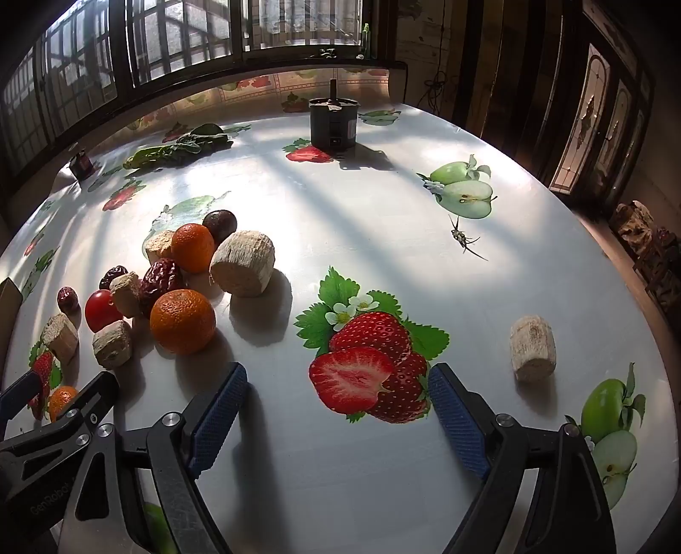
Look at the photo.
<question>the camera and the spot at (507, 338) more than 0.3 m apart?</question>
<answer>No</answer>
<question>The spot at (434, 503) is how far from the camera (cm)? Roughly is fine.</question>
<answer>Approx. 8 cm</answer>
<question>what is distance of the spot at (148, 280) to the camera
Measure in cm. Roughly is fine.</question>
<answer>Approx. 13 cm</answer>
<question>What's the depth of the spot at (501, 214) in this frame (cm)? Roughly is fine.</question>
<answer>Approx. 19 cm</answer>
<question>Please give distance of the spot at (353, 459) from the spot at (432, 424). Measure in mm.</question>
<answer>Approx. 39 mm</answer>
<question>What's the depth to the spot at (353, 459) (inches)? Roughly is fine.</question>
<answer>Approx. 4 in</answer>
